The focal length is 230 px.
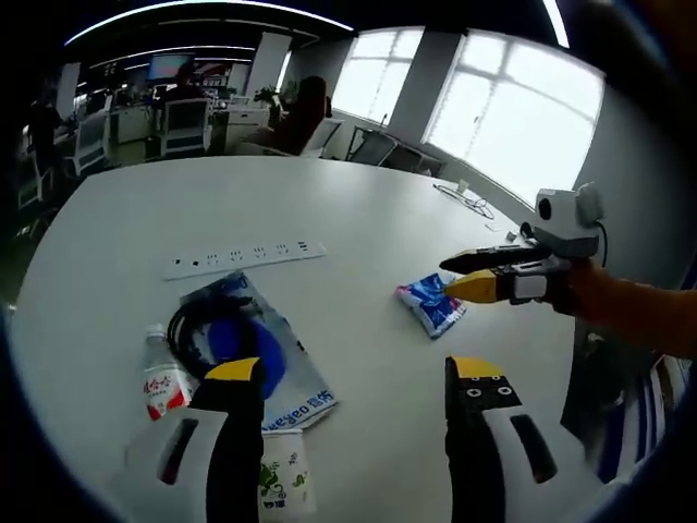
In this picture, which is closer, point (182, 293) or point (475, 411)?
point (475, 411)

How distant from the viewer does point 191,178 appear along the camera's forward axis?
0.50 metres

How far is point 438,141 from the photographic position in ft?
7.65

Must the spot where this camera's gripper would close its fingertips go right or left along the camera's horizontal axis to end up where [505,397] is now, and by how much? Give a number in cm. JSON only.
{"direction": "right", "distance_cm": 6.2}

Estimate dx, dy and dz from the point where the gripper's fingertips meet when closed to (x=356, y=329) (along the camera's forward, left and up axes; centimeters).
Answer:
(18.9, -0.5, -4.7)

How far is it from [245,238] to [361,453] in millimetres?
381

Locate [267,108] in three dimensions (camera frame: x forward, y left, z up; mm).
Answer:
(2518, 1215, 2113)

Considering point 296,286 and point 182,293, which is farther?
point 296,286

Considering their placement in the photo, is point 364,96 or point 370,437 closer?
point 370,437

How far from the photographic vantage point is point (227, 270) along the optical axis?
1.036 feet

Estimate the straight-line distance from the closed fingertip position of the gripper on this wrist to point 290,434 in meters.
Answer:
0.09

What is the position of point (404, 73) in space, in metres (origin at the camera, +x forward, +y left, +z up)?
(2.406, -0.708, 2.651)

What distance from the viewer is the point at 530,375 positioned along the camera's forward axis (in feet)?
1.04

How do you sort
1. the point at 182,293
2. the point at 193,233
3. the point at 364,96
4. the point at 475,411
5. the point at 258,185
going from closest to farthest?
the point at 475,411 < the point at 182,293 < the point at 193,233 < the point at 258,185 < the point at 364,96

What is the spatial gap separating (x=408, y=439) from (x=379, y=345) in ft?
0.45

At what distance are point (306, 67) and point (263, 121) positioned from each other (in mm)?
3576

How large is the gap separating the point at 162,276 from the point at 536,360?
2.391ft

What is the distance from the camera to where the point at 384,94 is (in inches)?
108.95

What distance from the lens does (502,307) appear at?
472mm

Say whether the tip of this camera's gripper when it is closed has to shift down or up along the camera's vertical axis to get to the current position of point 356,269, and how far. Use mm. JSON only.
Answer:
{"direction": "up", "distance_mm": 34}

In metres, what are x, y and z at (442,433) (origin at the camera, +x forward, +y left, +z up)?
(0.212, -0.110, -0.216)

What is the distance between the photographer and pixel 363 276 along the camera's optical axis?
40.7cm

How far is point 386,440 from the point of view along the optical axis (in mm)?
195

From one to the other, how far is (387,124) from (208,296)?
127.08 inches

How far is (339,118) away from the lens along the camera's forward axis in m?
3.52

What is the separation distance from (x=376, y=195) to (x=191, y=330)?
2.254 feet

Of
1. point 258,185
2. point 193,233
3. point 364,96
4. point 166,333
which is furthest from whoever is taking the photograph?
point 364,96
